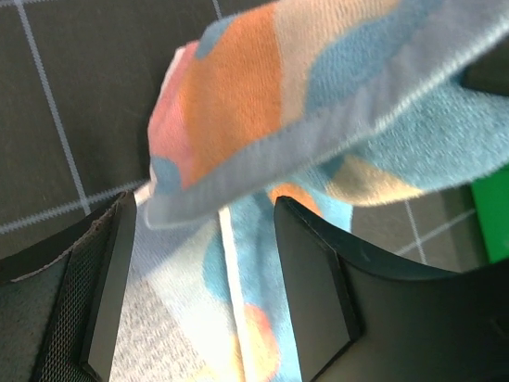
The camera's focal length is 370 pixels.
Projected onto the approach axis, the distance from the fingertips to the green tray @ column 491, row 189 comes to 7.9 cm.
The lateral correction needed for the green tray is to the right.
